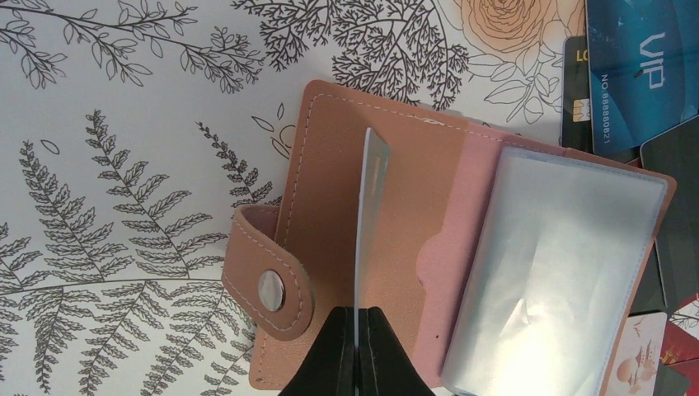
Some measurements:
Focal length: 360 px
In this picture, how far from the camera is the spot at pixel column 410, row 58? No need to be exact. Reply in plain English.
Somewhere near 5 inches.
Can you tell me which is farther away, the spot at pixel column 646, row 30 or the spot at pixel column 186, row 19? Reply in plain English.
The spot at pixel column 646, row 30, it's more distant.
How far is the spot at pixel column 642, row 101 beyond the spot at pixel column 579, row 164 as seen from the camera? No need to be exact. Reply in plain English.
Roughly 1 inch farther from the camera.
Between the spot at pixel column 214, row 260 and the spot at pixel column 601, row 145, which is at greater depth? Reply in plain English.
The spot at pixel column 601, row 145, I'd say.
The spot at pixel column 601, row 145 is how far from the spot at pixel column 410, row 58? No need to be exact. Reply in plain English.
It's about 3 inches.
